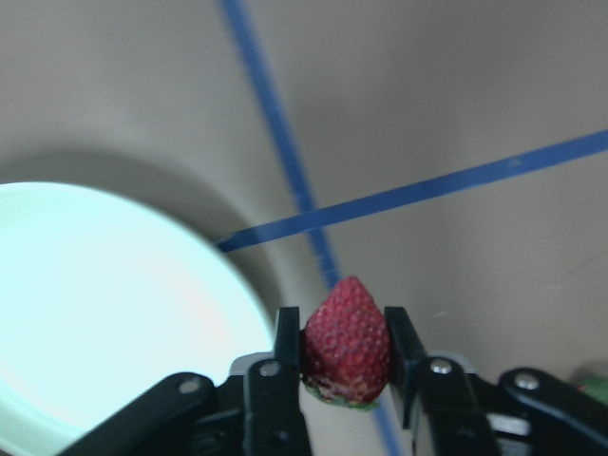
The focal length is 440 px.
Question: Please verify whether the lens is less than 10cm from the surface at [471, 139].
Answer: no

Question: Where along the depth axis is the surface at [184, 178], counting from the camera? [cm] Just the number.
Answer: 21.2

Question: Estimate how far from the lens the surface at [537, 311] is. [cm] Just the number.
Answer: 23.7

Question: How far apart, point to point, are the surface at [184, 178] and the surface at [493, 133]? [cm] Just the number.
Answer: 14.4

